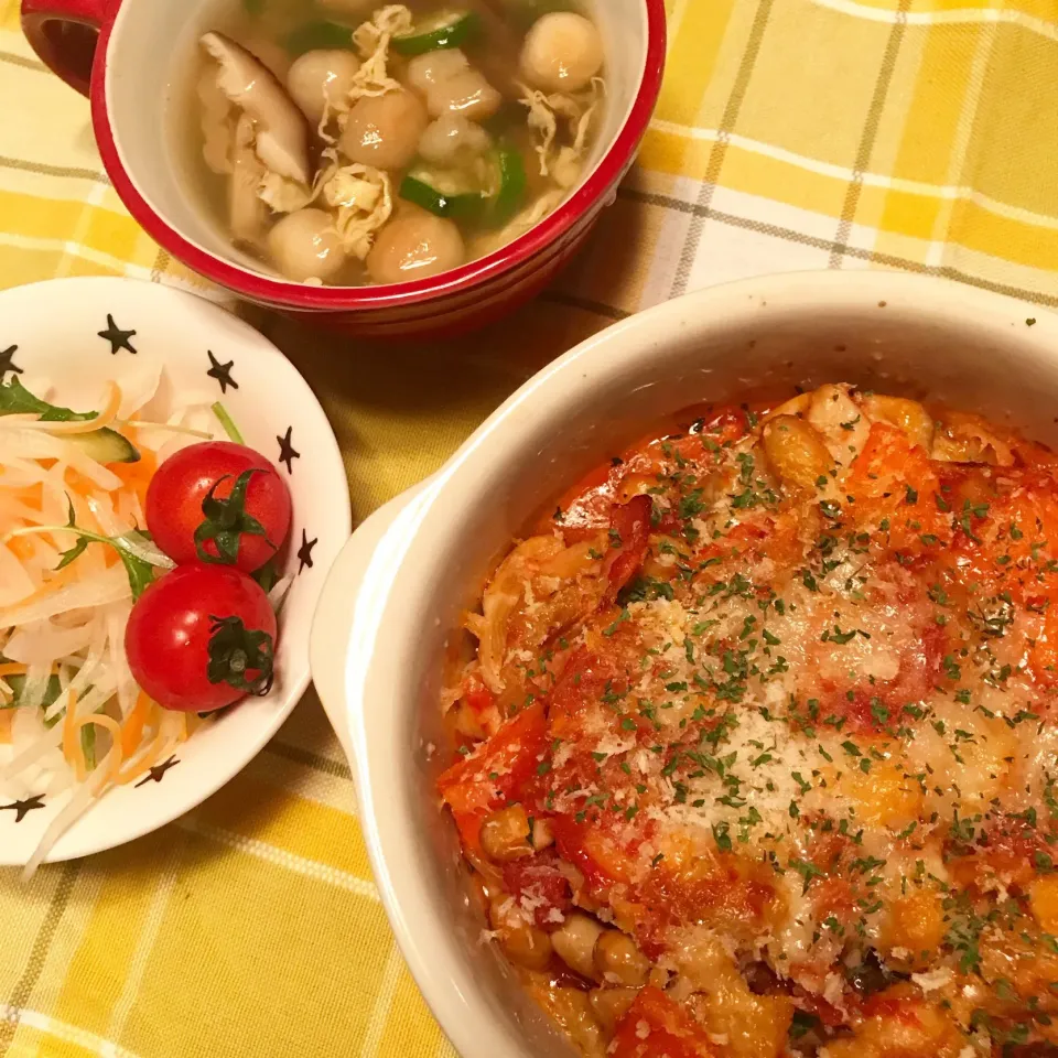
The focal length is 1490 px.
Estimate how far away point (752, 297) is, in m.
0.25
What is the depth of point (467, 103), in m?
0.31
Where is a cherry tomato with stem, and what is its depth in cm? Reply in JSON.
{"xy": [202, 638], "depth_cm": 27.5}
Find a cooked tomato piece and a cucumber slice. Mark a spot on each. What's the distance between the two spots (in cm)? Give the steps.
Cooked tomato piece: pixel (495, 772), depth ~ 25.1 cm
Cucumber slice: pixel (438, 33), depth ~ 31.8 cm
Gap in the image plane ~ 14.7 cm
Depth gap = 31.8 - 25.1 = 6.7 cm
Straight-line distance = sqrt(gap in the image plane**2 + depth gap**2) = sqrt(14.7**2 + 6.7**2) = 16.2 cm
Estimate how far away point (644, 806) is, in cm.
23.5
